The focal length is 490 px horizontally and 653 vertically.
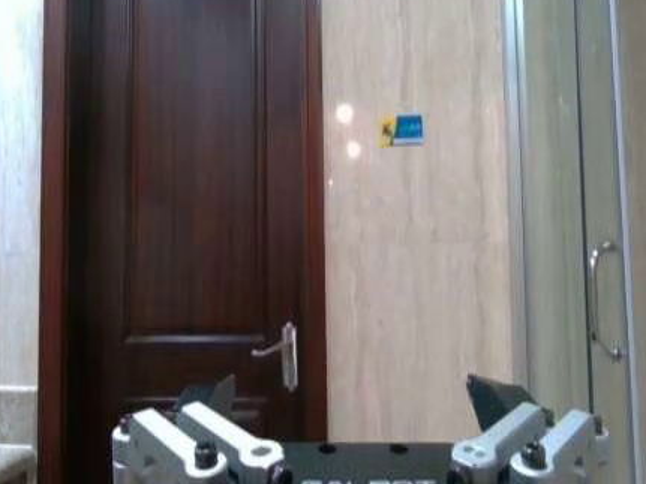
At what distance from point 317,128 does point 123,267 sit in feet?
2.24

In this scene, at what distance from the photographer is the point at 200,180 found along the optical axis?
1494 mm

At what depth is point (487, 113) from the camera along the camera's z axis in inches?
52.88

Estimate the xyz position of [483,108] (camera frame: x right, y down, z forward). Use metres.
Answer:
(0.452, -0.282, 1.345)

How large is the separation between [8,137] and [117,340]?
1.847 ft

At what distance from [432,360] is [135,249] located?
922 mm

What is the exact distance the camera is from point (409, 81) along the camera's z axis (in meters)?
1.37

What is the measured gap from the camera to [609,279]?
0.86 m

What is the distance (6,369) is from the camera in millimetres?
1396

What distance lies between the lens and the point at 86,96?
1.51m

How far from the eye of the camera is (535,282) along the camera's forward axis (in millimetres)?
1259

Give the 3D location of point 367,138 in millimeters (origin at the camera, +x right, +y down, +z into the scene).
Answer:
(128, -221, 1365)

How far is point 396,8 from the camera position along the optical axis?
1.39 m

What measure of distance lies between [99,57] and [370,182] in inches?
36.50

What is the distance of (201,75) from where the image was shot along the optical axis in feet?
4.97

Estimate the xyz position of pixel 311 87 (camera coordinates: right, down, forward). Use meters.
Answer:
(-0.033, -0.328, 1.359)

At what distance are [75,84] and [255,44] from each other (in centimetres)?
55.5

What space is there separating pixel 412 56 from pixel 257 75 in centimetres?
48.2
